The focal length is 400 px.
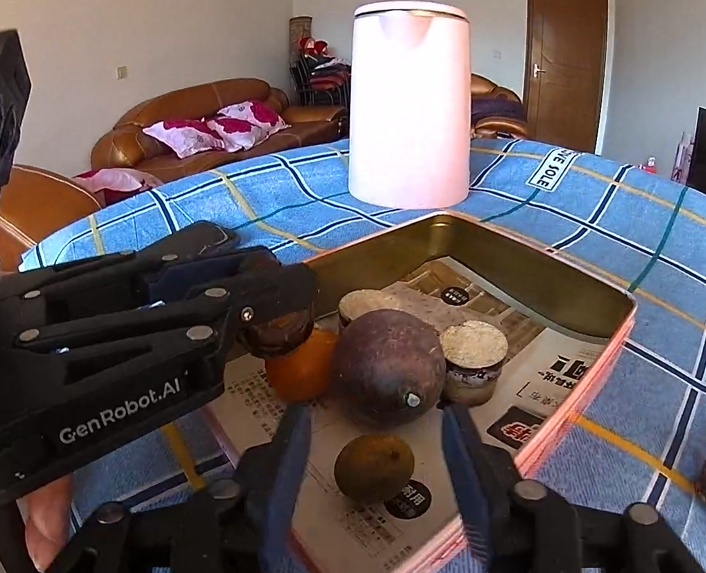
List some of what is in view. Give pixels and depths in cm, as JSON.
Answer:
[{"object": "big purple fruit", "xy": [388, 368], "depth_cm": 14.7}, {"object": "tray", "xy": [581, 320], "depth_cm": 20.7}, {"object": "small brown-green fruit", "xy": [374, 467], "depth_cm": 13.2}]

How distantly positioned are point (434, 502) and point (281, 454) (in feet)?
0.266

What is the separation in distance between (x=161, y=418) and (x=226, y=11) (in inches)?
156.65

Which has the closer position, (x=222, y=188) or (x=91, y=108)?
(x=222, y=188)

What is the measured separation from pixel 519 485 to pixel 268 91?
12.502 ft

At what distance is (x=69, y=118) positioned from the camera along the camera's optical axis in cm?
189.3

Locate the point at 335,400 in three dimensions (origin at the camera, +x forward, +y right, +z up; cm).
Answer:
(18.6, -0.9, -5.5)

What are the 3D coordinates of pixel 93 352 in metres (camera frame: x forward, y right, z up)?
(0.081, -0.064, -0.015)

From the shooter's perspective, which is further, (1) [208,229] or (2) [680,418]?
(1) [208,229]

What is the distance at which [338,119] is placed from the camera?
3.339 m

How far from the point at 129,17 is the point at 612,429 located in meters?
3.277

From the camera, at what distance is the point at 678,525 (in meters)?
0.102

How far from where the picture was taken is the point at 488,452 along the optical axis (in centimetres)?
8.7

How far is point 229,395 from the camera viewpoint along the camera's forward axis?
0.620 feet

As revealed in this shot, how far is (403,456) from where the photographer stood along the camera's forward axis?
0.136 metres

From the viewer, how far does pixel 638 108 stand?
97.13 inches

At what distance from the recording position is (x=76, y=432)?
0.065 metres

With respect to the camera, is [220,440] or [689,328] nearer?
[220,440]
